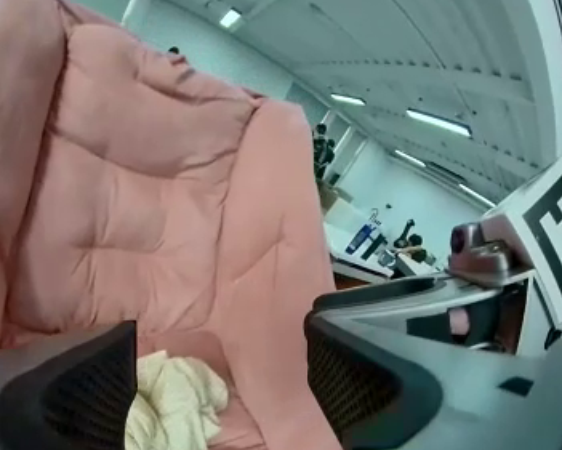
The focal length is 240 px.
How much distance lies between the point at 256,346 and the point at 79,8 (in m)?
0.655

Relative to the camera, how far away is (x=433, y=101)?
3.540 metres

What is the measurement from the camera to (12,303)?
200 millimetres

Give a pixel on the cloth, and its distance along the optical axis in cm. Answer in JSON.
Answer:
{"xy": [172, 410], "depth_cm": 23.4}

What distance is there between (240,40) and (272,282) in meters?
5.497

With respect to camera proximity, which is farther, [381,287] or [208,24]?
[208,24]

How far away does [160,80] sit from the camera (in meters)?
0.316

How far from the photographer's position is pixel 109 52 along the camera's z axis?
252mm

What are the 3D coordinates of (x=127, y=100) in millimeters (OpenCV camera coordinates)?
(-231, -195, 295)

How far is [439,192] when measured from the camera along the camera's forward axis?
5466 mm

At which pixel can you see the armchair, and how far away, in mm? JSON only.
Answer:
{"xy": [127, 197], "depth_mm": 352}

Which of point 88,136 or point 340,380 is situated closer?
point 340,380

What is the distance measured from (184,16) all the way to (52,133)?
5.391 meters

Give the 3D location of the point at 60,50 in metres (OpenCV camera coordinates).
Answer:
(-0.308, -0.256, 0.204)

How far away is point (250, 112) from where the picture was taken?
18.96 inches

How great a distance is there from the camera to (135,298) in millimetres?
362

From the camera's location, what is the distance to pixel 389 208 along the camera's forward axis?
18.771 ft

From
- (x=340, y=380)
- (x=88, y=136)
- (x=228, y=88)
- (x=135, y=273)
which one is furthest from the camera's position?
(x=228, y=88)

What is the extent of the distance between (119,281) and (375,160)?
6.132m
